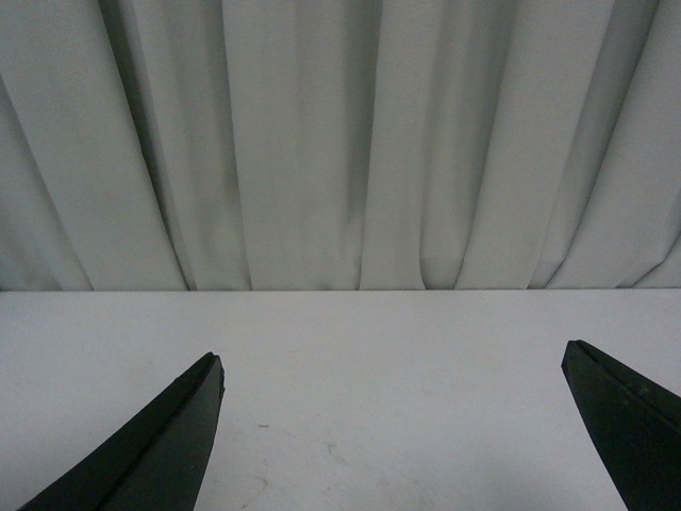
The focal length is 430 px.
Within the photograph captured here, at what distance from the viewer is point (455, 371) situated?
447mm

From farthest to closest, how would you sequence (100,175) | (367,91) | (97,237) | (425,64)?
(97,237), (100,175), (367,91), (425,64)

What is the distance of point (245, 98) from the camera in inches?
15.86

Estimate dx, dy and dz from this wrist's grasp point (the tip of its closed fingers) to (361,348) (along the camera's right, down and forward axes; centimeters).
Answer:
(1.5, 7.7, 38.0)

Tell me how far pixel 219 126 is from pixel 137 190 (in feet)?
0.415

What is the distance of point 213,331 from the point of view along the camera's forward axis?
508 mm

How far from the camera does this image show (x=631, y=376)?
0.264 ft

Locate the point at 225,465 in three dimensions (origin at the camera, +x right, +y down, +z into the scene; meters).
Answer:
(-0.098, 0.174, 0.357)

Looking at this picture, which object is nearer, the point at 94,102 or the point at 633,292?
the point at 94,102

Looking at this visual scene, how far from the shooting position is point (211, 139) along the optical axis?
0.453m

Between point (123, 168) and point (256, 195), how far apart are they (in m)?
0.150

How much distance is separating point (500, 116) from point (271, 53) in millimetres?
223

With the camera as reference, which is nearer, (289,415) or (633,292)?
(289,415)

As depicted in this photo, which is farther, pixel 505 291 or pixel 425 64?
pixel 505 291

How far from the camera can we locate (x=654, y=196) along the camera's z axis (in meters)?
0.456

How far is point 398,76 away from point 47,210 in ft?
1.443

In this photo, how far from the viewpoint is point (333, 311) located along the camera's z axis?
53.7 centimetres

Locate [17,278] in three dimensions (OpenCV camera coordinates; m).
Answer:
(-0.445, 0.024, 0.577)

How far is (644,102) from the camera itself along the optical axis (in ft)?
1.309

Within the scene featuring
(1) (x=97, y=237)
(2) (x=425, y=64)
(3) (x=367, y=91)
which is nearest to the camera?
(2) (x=425, y=64)

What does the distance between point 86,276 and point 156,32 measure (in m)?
0.338

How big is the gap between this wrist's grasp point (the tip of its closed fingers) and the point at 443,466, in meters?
0.305

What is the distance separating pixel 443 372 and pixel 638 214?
0.284 meters

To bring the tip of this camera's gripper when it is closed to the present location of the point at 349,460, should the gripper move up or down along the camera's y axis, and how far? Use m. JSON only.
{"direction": "down", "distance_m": 0.148}

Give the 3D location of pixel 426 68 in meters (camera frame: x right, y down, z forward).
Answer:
(0.076, -0.171, 0.375)

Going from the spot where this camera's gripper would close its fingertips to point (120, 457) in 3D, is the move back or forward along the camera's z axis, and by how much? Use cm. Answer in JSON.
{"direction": "back", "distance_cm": 3.1}

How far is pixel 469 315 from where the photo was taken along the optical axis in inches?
20.72
